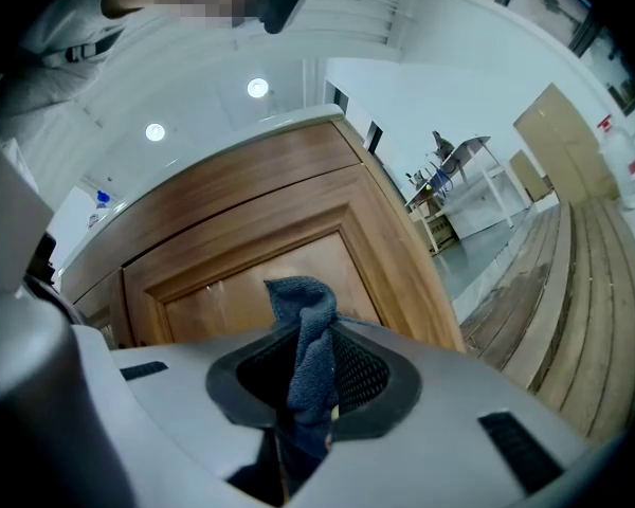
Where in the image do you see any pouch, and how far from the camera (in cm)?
This photo doesn't show any pouch.

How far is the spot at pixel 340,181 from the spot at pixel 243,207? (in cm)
8.5 cm

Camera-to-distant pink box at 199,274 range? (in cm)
I can't spot any distant pink box.

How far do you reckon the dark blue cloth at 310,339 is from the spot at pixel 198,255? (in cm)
10.7 cm

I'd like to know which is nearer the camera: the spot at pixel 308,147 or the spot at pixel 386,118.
The spot at pixel 308,147

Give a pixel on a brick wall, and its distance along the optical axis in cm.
I can't answer that: there isn't a brick wall in the photo.

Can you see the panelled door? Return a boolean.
True

